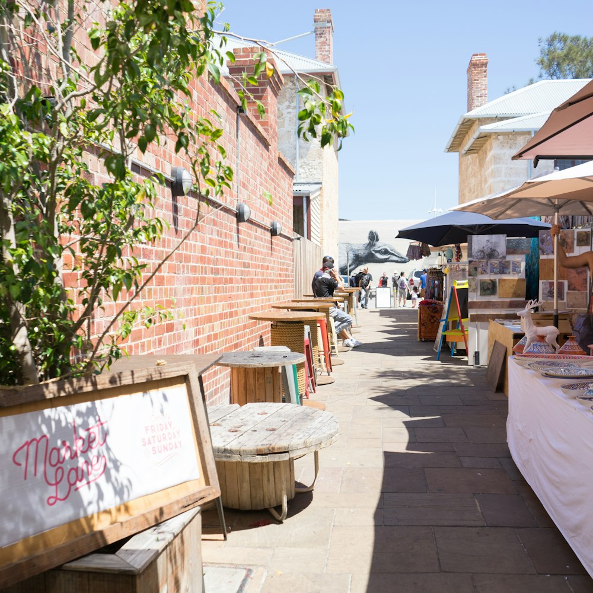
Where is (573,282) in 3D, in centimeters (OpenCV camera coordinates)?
(358, -18, 775)

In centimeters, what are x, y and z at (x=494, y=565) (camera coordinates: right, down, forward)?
(103, 140, 311)

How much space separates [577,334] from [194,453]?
4538 millimetres

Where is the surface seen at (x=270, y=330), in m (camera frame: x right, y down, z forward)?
(-0.36, 0.47, 8.45)

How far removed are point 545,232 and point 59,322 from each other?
7841 mm

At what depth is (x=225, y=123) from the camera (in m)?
6.50

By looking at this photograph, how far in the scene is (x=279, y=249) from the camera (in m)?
10.3

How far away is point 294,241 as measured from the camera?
40.7ft

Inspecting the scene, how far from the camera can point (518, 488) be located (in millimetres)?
4172

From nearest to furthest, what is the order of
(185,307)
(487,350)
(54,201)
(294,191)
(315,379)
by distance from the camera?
(54,201)
(185,307)
(315,379)
(487,350)
(294,191)

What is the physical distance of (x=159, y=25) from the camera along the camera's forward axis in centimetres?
152

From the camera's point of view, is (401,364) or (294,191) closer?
(401,364)

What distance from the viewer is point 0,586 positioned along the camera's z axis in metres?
1.73

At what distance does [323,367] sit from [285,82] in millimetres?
13153

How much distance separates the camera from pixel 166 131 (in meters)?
4.75

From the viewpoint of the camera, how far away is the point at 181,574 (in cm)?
235

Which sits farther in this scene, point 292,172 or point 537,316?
point 292,172

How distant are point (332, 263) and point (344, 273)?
3613cm

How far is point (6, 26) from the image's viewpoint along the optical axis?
2150 millimetres

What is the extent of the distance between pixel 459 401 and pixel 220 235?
3.37 m

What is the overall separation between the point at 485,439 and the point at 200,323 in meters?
2.80

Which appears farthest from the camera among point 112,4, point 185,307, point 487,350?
point 487,350

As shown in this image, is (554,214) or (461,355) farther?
(461,355)
